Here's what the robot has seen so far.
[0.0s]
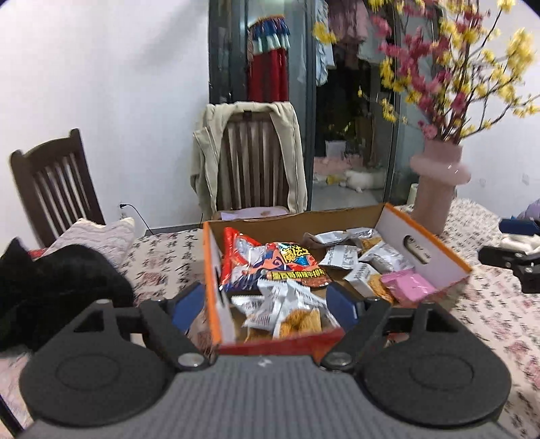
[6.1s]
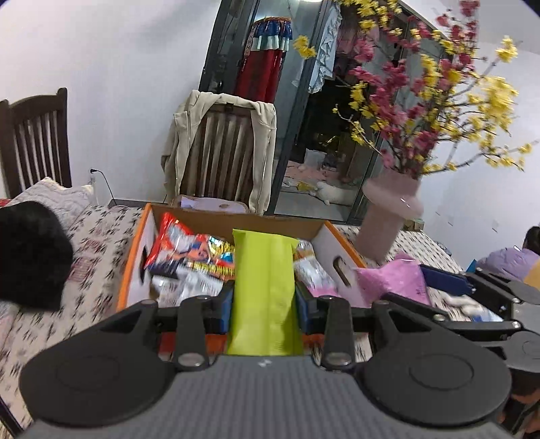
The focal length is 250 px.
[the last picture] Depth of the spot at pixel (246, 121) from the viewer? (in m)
1.15 m.
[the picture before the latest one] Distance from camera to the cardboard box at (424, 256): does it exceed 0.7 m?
No.
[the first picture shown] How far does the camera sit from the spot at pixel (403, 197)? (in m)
2.40 m.
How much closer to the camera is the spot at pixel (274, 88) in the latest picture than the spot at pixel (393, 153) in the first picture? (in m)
0.99 m.
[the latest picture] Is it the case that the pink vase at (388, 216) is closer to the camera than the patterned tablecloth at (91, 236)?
No.
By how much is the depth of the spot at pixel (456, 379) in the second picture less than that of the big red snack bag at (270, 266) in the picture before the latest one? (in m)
0.30 m.
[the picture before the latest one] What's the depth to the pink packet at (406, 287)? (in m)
0.29 m.
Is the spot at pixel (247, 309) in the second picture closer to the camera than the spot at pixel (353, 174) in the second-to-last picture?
Yes.
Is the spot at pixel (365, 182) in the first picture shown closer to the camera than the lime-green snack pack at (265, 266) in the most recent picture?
No.
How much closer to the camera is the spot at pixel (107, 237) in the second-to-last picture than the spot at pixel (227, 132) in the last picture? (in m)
0.73 m.
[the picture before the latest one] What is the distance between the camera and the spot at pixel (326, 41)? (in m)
0.35 m.
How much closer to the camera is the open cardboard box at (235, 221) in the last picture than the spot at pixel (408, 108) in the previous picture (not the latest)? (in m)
1.56 m.
